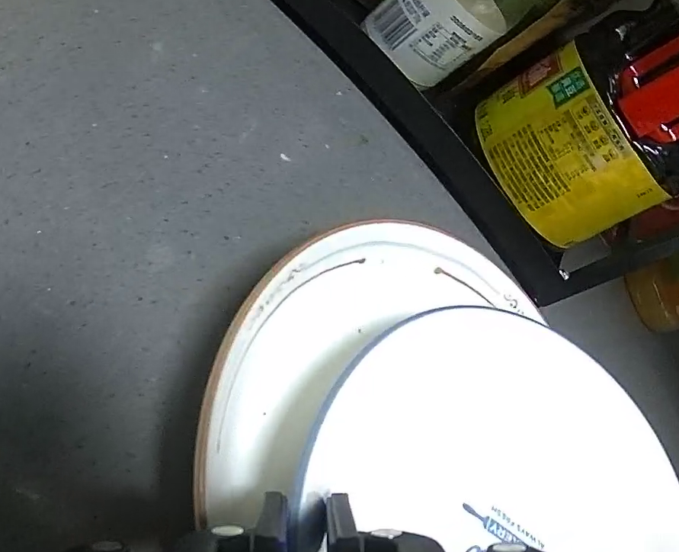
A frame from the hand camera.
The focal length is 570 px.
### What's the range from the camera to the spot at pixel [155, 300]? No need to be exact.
180 millimeters

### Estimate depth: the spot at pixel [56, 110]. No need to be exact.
181 millimeters

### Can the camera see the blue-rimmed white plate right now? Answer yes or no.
Yes

